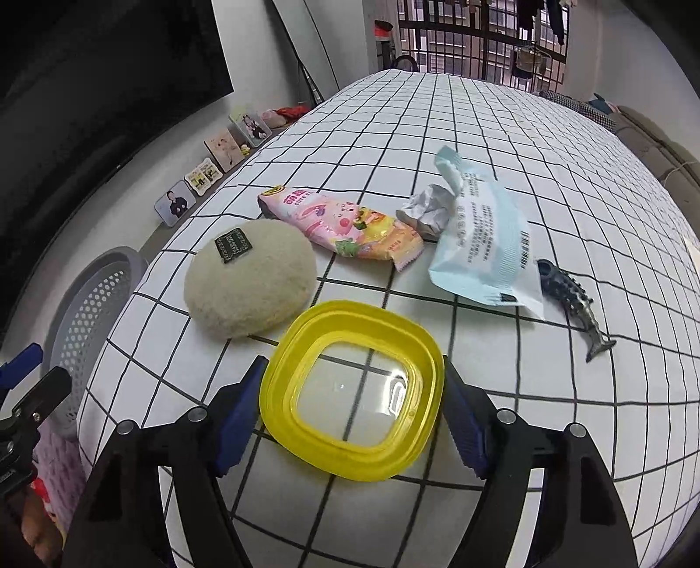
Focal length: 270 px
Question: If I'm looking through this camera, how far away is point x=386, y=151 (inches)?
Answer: 9.8 in

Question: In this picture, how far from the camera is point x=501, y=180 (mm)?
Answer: 209 mm

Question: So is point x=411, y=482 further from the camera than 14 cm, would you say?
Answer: no

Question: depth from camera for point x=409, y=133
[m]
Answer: 0.279 m

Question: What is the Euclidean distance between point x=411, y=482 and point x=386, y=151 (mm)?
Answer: 280 mm

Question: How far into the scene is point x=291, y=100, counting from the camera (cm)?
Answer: 152.1 cm

